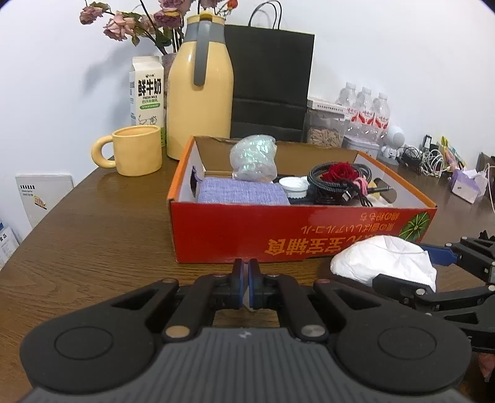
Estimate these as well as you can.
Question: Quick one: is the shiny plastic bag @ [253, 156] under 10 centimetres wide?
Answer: yep

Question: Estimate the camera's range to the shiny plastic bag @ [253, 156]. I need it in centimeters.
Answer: 26.7 centimetres

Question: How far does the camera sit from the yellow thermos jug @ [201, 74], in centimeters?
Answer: 35.5 centimetres

